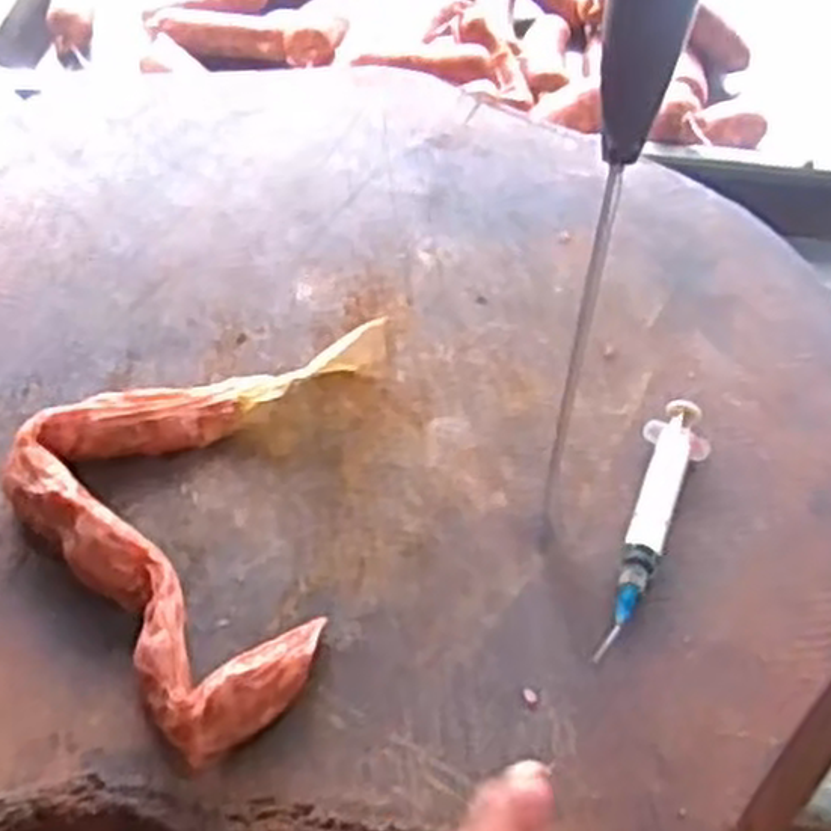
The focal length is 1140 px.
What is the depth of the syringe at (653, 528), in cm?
42.7
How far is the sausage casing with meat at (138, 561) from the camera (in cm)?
41.9
